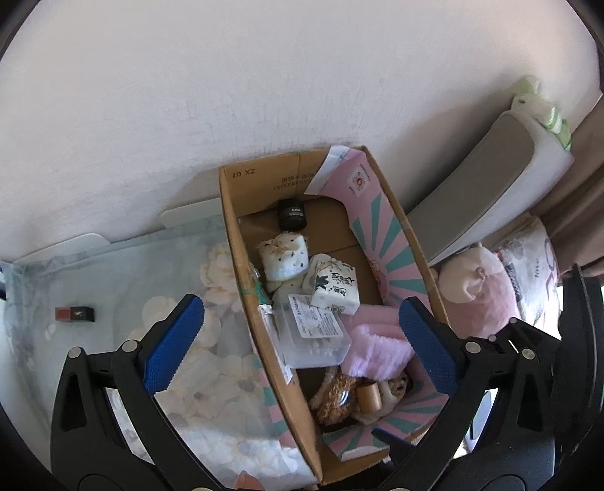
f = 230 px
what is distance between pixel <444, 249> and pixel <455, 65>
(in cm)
~33.9 centimetres.
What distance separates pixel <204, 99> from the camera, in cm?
~15.5 centimetres.
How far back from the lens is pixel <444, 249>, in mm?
~403 millimetres.
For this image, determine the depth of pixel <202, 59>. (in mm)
~123 millimetres.
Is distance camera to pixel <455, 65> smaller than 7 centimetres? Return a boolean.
False
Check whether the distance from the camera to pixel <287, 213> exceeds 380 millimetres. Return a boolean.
False
